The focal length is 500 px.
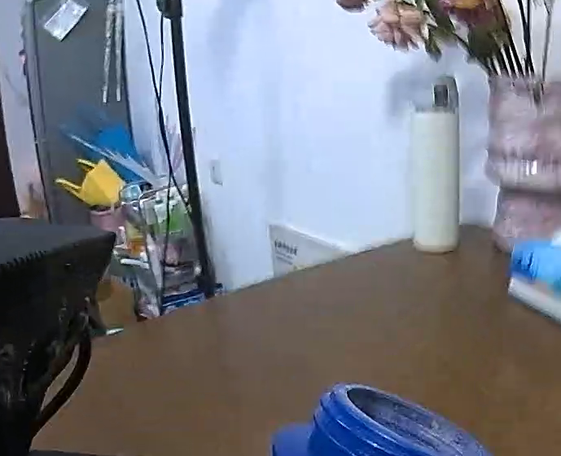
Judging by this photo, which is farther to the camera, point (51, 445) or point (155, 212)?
point (155, 212)

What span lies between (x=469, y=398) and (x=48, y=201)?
2718 mm

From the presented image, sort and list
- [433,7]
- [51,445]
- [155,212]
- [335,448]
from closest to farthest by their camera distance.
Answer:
1. [335,448]
2. [51,445]
3. [433,7]
4. [155,212]

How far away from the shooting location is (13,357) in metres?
0.072

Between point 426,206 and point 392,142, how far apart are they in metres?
0.346

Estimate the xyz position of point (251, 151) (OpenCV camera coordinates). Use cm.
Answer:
(-9.0, -23.0, 149.7)

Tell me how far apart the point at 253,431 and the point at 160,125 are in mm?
2080

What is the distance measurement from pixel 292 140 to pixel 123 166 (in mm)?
1284

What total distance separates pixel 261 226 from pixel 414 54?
2.637ft

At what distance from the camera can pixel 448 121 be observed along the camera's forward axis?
60.7 cm

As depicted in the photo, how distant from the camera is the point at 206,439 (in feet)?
1.064

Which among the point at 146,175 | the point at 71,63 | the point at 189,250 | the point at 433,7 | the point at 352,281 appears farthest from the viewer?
the point at 71,63

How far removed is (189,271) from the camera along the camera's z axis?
198.6 cm

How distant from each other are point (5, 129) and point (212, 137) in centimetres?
284.4

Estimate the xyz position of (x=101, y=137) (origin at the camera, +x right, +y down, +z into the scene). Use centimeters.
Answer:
(-95.5, -51.8, 254.8)

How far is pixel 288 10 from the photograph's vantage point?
3.852 feet

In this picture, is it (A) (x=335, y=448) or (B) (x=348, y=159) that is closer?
(A) (x=335, y=448)

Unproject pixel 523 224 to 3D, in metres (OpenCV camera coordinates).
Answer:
(0.313, -0.016, 0.601)

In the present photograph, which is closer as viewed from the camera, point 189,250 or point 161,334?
point 161,334

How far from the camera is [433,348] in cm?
40.7

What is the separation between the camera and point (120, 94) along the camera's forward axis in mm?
2668

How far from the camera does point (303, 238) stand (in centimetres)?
133.9

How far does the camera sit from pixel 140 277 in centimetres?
200.9
